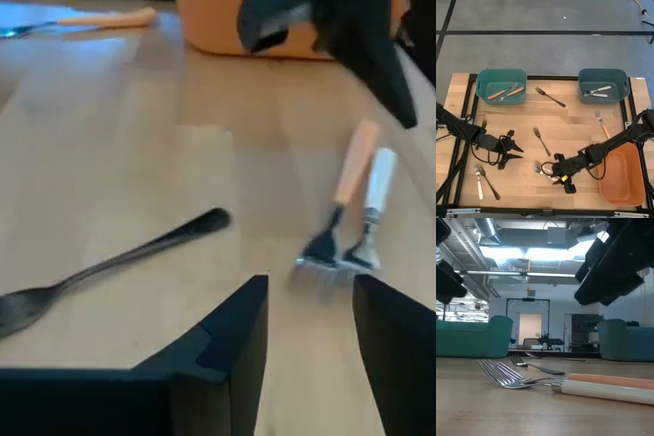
Is the cream-handled fork near (372, 207) left or right of the gripper, and by how much? I need it in centimeters. It's 6.0cm right.
Forward distance along the gripper's pointing direction, fingertips to the cream-handled fork near (372, 207)? I need it in centimeters. Looks like 17.3cm.
